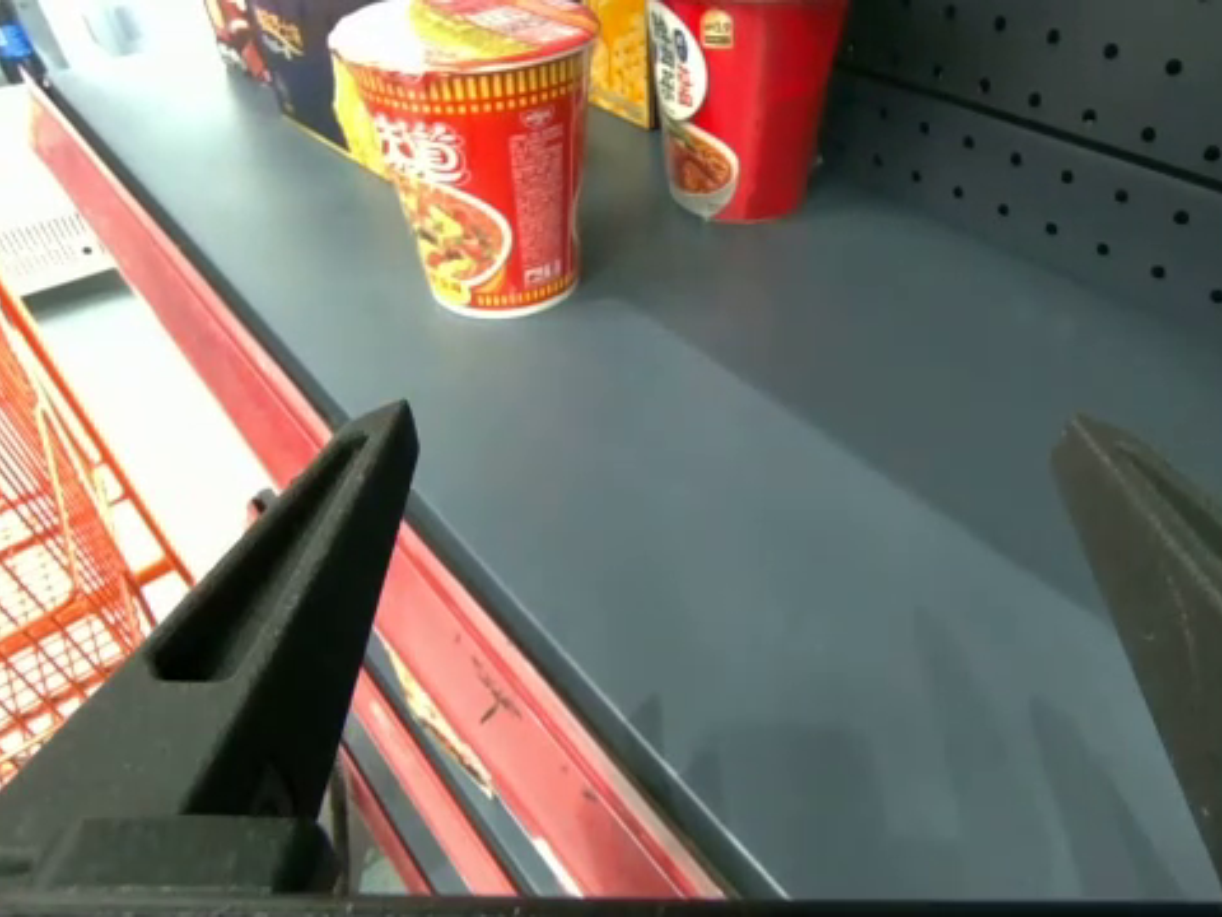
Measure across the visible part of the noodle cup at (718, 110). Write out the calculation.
Real size ~ 7.7 cm
Opposite edges: (660, 110), (821, 110)
Size in pixels = 821 - 660 = 161 px
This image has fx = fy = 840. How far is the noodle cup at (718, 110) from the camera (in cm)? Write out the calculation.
Depth = focal length * real size / size in pixels = 840 * 7.7 / 161 = 40.2 cm
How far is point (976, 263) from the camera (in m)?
0.391
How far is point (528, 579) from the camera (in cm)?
25.9
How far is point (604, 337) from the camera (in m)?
0.349
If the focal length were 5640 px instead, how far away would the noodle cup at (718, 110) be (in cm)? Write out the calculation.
Depth = focal length * real size / size in pixels = 5640 * 7.7 / 161 = 269.7 cm
